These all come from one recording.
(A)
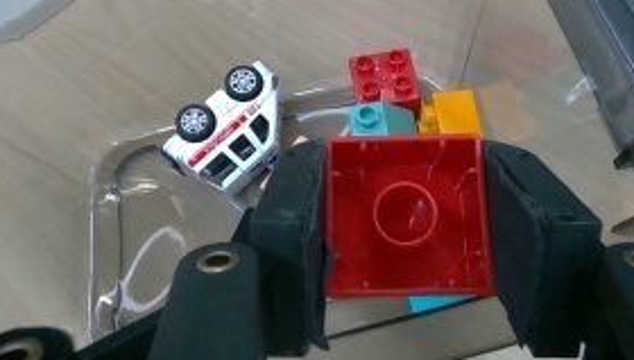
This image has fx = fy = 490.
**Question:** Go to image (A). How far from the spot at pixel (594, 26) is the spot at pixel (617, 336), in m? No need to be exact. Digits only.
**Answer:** 0.09

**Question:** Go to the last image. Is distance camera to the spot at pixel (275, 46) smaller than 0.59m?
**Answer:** Yep.

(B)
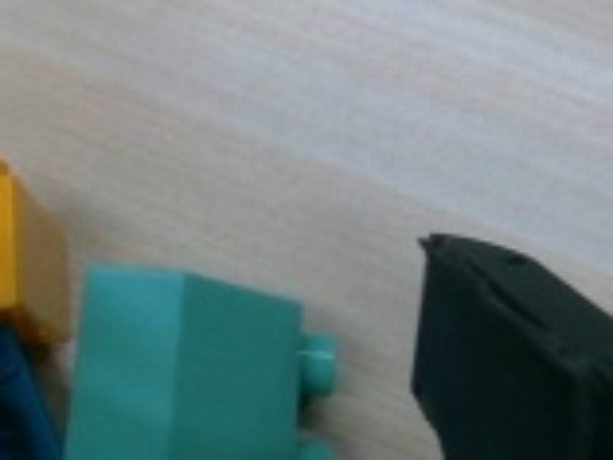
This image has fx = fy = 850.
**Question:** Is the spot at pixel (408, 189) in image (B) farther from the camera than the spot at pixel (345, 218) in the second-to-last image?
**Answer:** Yep.

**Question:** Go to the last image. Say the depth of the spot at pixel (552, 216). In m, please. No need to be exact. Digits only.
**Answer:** 0.15

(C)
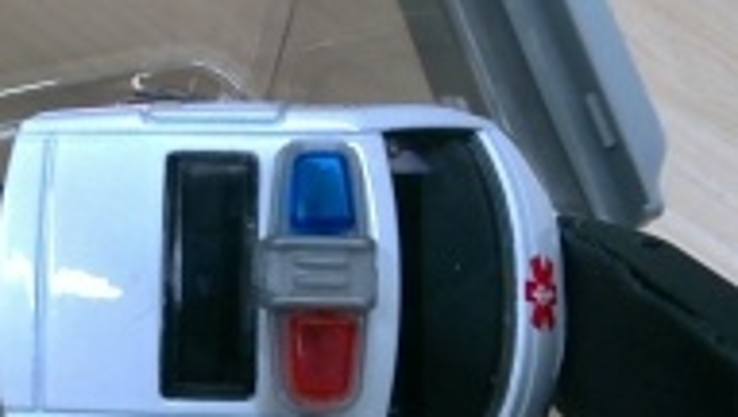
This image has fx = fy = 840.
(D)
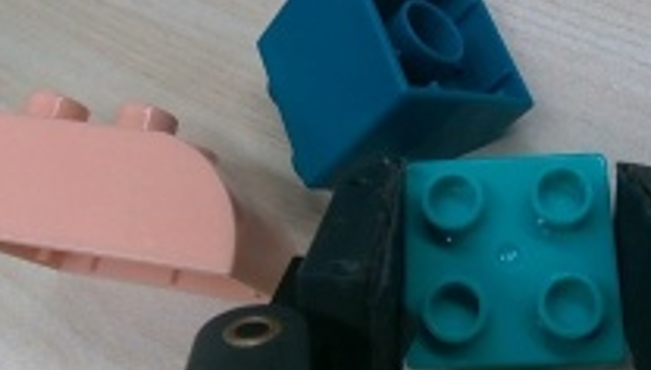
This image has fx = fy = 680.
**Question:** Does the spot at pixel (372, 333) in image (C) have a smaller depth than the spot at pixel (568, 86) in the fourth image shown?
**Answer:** Yep.

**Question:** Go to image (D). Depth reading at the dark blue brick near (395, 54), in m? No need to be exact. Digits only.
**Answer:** 0.10

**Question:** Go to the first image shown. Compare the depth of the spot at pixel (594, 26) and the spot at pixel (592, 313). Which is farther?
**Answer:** spot at pixel (594, 26)

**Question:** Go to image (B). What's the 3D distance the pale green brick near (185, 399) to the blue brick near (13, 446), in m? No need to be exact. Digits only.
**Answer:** 0.04

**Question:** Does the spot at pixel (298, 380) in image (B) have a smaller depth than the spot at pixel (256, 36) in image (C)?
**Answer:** Yep.

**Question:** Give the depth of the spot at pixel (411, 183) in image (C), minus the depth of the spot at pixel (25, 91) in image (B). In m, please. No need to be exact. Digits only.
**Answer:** -0.06

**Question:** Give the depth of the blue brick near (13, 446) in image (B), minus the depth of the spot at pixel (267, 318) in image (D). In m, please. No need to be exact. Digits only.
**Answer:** 0.05

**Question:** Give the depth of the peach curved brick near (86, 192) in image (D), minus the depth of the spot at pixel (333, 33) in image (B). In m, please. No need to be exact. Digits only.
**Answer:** -0.05

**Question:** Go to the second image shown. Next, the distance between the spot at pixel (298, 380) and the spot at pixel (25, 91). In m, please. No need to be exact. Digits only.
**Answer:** 0.07

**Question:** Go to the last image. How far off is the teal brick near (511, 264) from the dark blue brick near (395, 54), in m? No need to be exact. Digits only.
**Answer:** 0.04

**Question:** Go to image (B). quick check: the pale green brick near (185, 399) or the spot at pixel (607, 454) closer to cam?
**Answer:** spot at pixel (607, 454)

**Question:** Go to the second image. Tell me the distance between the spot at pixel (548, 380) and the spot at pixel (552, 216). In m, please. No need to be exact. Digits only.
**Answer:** 0.07

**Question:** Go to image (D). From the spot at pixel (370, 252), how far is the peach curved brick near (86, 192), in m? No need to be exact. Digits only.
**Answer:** 0.05

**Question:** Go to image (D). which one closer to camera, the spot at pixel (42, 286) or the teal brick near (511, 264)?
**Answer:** teal brick near (511, 264)

